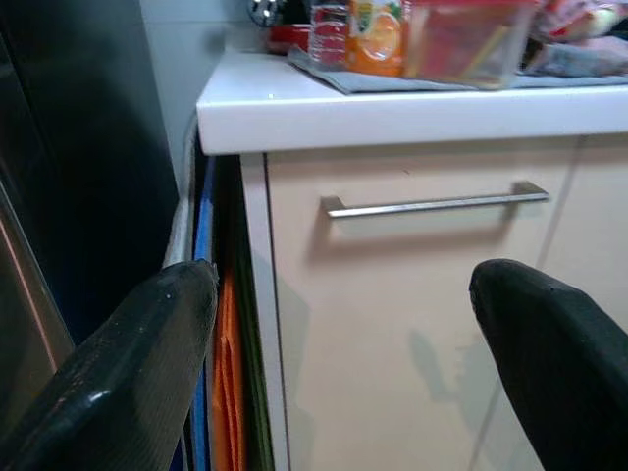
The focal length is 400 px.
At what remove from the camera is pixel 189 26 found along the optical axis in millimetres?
799

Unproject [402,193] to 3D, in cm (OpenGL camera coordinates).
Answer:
(7.7, 3.9, -36.5)

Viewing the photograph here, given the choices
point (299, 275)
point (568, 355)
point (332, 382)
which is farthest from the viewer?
point (332, 382)

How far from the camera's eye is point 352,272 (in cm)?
40.4

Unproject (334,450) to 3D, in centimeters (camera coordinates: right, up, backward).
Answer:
(2.3, -31.1, -58.0)

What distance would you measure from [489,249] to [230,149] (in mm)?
282

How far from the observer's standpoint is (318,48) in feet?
1.470

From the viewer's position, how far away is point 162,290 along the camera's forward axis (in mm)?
77

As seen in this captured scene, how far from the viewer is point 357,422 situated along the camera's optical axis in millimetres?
550

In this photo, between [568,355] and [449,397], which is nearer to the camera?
[568,355]

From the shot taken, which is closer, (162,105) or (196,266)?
(196,266)

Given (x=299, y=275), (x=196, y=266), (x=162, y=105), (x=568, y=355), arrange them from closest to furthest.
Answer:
(x=568, y=355) → (x=196, y=266) → (x=299, y=275) → (x=162, y=105)

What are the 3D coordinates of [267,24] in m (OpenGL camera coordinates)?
(-0.085, 0.356, -0.666)

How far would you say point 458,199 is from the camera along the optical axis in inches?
14.36

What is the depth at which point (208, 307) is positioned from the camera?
0.097 metres

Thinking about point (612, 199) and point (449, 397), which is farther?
point (449, 397)

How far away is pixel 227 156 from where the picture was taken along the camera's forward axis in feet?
1.132

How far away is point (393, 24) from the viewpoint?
339 millimetres

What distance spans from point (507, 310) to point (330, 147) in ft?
0.855

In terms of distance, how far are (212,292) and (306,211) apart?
0.262m

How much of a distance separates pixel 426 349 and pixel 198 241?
1.069ft

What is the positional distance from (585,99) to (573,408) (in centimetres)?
36.8
